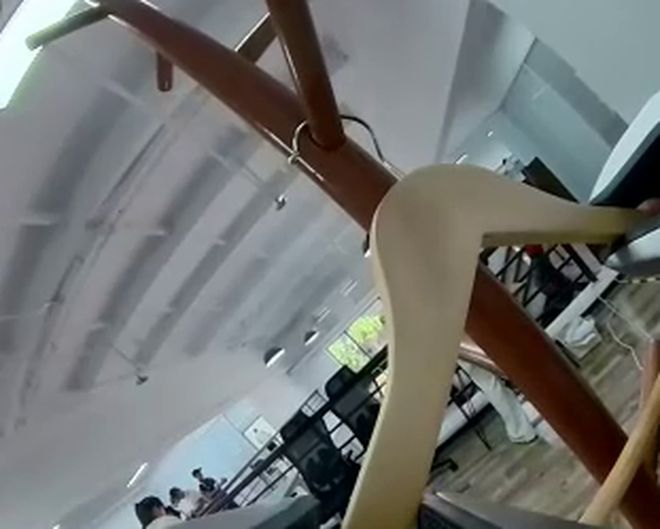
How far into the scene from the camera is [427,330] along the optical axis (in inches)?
4.11

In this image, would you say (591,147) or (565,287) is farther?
(591,147)

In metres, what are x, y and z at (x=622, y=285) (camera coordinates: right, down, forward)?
(2.436, 0.040, 2.099)

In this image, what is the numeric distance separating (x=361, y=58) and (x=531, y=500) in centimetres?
404.0

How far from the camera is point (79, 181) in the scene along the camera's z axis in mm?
2053

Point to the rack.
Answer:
[376, 190]

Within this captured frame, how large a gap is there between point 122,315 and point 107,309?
24.8 cm

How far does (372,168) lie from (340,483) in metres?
2.73

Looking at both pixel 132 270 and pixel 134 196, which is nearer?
pixel 134 196

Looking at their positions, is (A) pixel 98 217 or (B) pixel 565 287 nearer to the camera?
(A) pixel 98 217

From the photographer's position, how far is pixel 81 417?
10.338 feet

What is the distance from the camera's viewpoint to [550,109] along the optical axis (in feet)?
12.65

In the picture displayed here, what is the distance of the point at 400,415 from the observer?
92mm

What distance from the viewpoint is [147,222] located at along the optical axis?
306.1 cm

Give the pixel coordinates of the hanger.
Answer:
(412, 336)

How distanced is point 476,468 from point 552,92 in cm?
463.0

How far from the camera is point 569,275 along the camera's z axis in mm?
2738

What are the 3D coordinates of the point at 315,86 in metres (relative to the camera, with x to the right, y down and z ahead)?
(-0.009, -0.095, 0.169)

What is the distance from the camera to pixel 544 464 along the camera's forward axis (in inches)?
52.54
